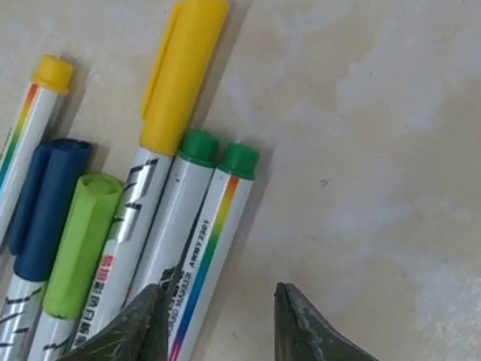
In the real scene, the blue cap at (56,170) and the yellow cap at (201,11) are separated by 5.7 cm, point to point.
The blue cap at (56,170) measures 1.3 cm across.
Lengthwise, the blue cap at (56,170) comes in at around 4.1 cm.
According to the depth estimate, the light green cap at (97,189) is 16.3 cm from the camera.
